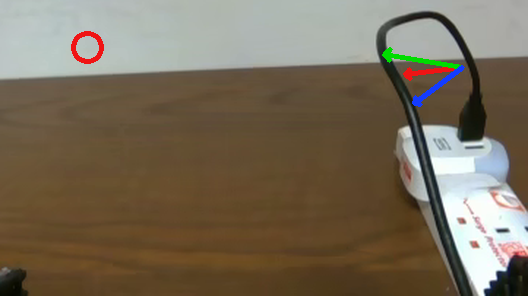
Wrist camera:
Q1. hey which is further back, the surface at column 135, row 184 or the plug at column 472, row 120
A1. the surface at column 135, row 184

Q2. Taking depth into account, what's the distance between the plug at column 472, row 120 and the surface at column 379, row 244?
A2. about 0.11 meters

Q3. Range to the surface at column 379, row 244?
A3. about 0.34 meters

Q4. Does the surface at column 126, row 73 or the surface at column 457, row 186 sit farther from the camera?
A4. the surface at column 126, row 73

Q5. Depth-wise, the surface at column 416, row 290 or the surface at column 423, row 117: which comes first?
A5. the surface at column 416, row 290

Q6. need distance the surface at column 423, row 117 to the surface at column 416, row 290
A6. about 0.23 meters

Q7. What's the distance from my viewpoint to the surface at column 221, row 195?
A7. about 0.39 meters

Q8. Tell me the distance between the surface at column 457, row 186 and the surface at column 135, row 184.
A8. about 0.26 meters

